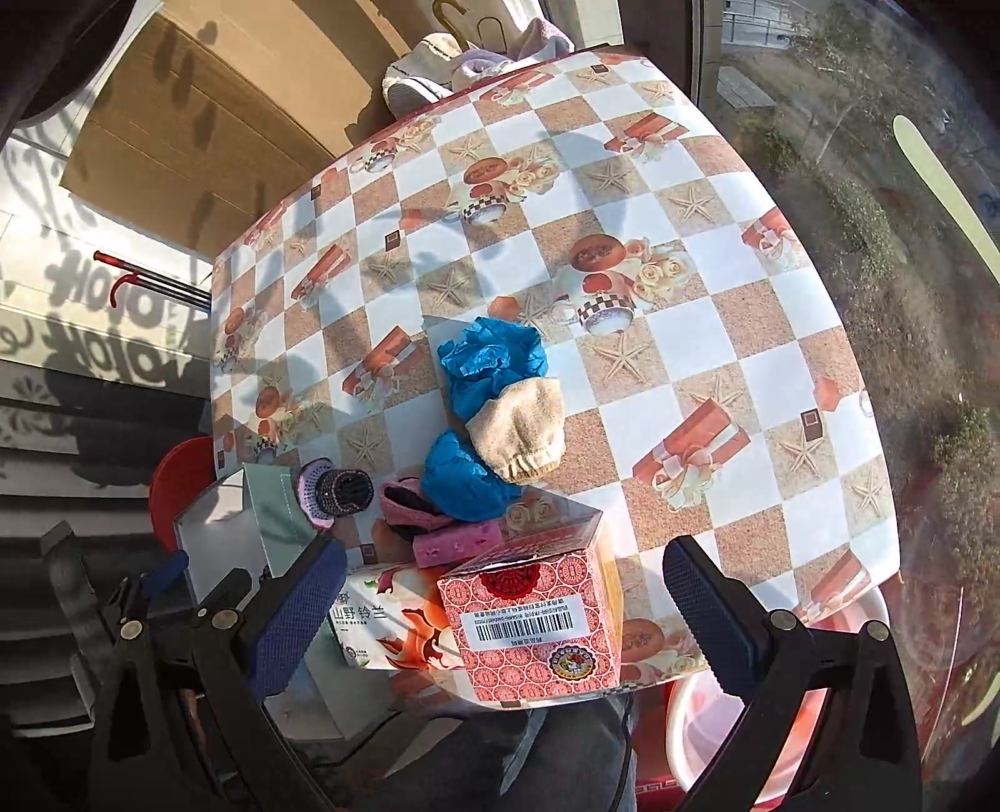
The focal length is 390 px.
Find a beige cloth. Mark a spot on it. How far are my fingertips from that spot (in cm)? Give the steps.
Where the fingertips would meet: pixel (507, 532), depth ≈ 12.9 cm
Beige cloth: pixel (519, 438), depth ≈ 28.8 cm
Ahead = object depth - fingertip depth = 28.8 - 12.9 = 15.9 cm
Right of the fingertips ≈ 1.0 cm
Down from the fingertips ≈ -2.8 cm
Total distance = √(ahead² + right² + down²) = √(15.9² + 1.0² + (-2.8)²) = 16.2 cm
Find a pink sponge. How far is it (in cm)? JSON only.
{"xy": [460, 542], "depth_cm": 28.5}
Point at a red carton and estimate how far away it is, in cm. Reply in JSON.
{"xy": [532, 610], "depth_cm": 16.8}
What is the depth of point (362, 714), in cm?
28.8
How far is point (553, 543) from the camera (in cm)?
19.9
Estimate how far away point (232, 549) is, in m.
0.411
